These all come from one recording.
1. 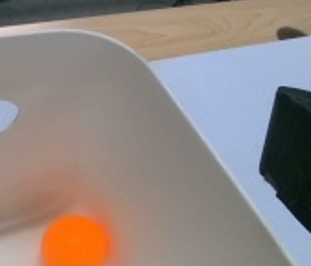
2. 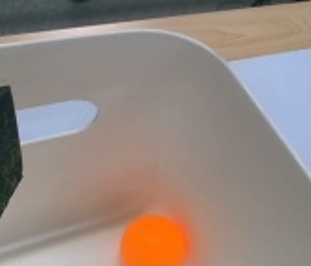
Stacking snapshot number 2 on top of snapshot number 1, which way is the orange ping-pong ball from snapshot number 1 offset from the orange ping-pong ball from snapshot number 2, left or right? Left.
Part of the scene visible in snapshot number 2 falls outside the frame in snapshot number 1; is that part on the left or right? Left.
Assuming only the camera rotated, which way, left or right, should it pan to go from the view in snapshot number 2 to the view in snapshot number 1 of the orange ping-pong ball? Right.
